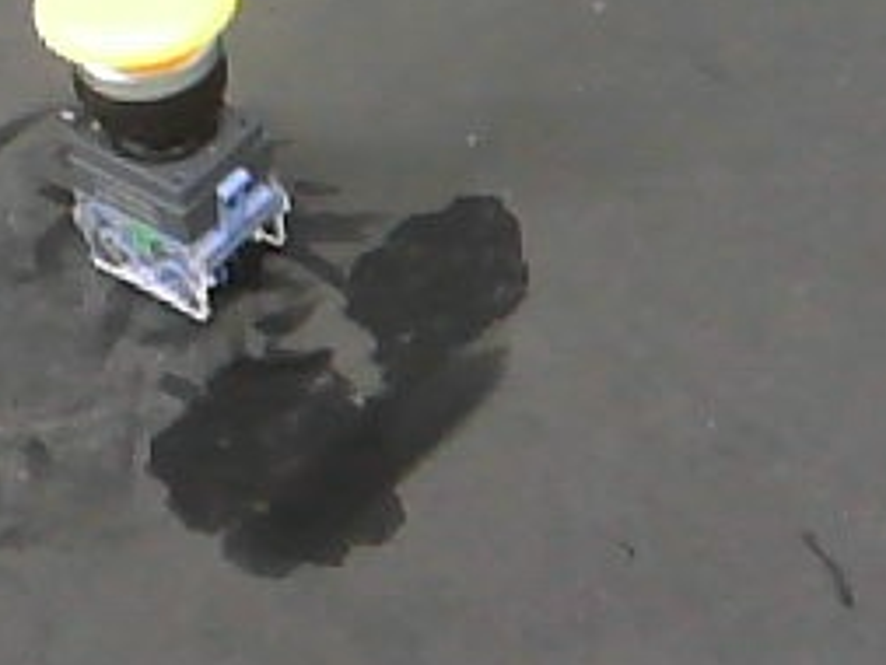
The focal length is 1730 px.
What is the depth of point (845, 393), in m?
0.36
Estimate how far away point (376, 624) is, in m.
0.32
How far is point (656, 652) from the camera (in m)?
0.32
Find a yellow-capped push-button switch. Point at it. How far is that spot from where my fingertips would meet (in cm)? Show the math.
Where the fingertips would meet: pixel (495, 637), depth: about 12.0 cm
Yellow-capped push-button switch: pixel (131, 5), depth: about 33.3 cm
Forward = object depth - fingertip depth = 33.3 - 12.0 = 21.3 cm
Right of the fingertips: about -7.0 cm
Down from the fingertips: about -6.8 cm
Straight-line distance = sqrt(forward^2 + right^2 + down^2) = sqrt(21.3^2 + (-7.0)^2 + (-6.8)^2) = 23.4 cm
